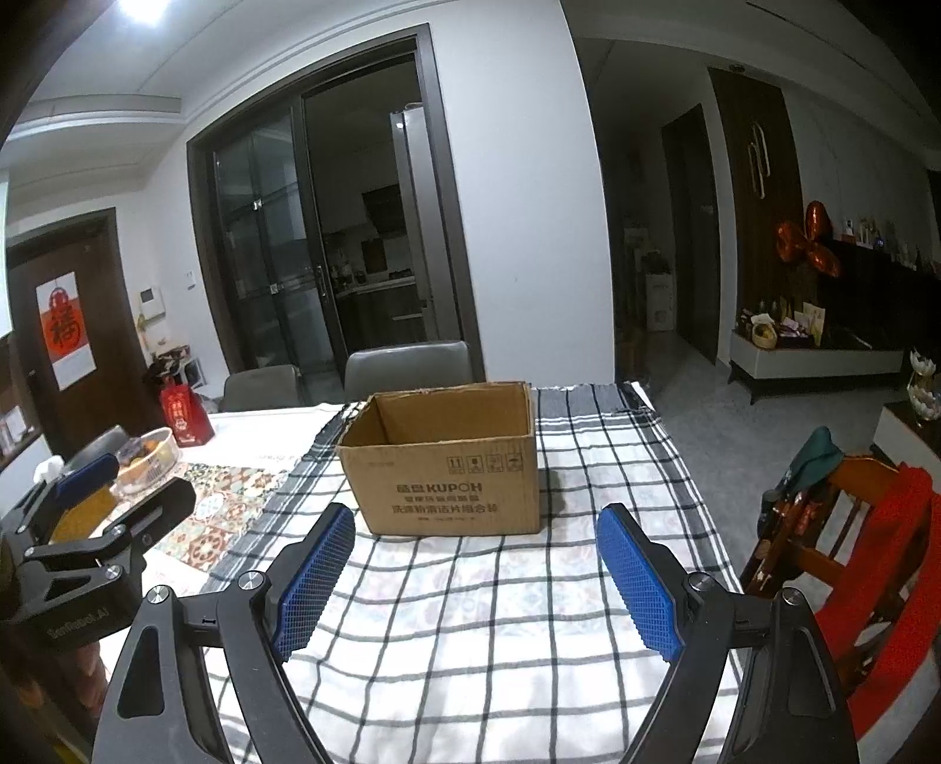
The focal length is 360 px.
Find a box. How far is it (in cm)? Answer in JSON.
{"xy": [433, 462], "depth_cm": 39.4}
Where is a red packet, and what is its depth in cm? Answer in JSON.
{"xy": [184, 415], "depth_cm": 79.1}
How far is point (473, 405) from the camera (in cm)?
51.9
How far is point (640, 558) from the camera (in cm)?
8.9
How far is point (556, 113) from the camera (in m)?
1.08
